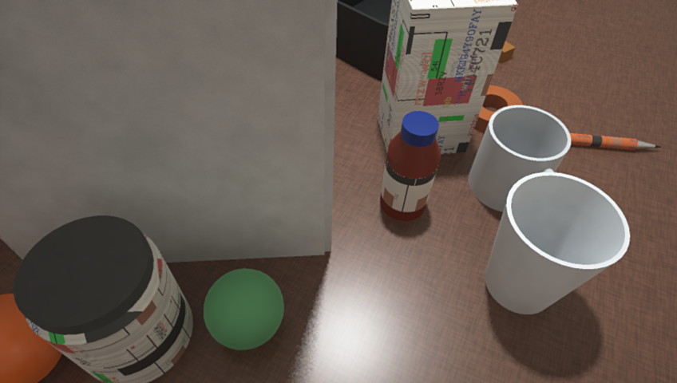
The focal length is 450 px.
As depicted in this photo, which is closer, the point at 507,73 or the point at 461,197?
the point at 461,197

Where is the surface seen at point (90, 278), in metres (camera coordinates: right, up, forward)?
(-0.147, -0.052, 0.264)

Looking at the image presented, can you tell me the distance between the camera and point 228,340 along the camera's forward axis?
31.8cm

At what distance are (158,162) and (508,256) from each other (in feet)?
0.849

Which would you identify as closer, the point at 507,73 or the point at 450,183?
the point at 450,183

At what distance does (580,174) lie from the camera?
18.87 inches

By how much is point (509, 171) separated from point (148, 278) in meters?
0.310

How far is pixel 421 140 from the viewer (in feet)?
1.185

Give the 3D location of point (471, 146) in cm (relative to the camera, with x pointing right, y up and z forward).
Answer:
(15.0, 5.1, 50.2)

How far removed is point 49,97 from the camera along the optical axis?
253 mm

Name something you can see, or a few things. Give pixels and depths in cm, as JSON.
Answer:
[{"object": "ball", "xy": [243, 309], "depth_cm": 31.4}, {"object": "marker", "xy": [609, 142], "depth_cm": 49.6}, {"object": "mug", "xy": [522, 139], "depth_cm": 45.7}, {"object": "cup", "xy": [560, 232], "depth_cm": 37.2}]

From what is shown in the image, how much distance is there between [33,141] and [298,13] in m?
0.188

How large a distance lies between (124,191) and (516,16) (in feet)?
2.030

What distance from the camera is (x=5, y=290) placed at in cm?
37.9

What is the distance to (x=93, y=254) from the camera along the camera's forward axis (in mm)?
275

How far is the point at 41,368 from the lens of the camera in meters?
0.310

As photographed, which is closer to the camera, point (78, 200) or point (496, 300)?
point (78, 200)

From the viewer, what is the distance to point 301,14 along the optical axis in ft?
0.736
